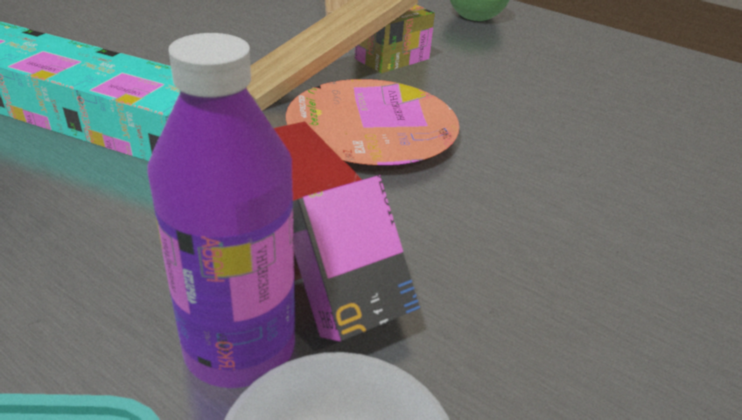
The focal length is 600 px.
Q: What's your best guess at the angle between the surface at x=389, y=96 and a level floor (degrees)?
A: 21
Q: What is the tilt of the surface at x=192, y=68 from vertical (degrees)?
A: 0
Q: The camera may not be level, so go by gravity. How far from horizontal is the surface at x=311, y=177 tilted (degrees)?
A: 0
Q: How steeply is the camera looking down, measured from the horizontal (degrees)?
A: 37
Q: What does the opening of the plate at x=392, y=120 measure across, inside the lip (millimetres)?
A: 145
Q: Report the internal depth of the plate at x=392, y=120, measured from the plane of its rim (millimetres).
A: 9
